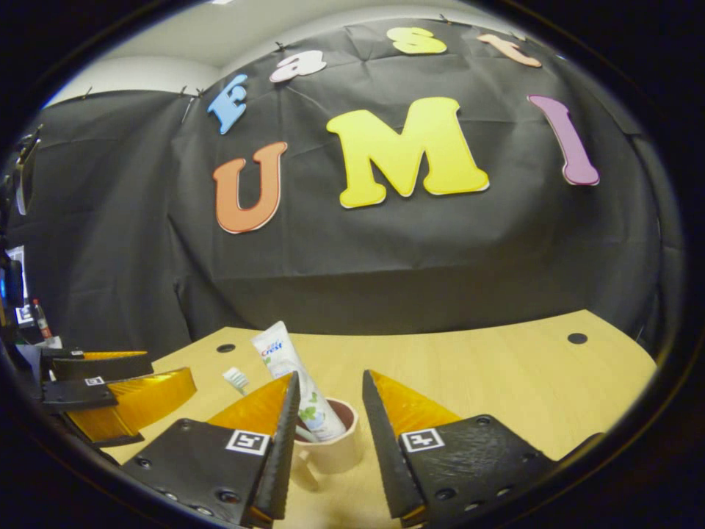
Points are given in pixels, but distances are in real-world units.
> how far point column 367, row 275 from point column 457, row 391
14.0 inches.
> Which one is deeper in the image, point column 229, row 225 or point column 521, row 321?
Point column 229, row 225.
> how far away is point column 367, row 275 from the camera in this shot
22.0 inches.
> Let me know the depth of point column 460, row 189.
18.2 inches.
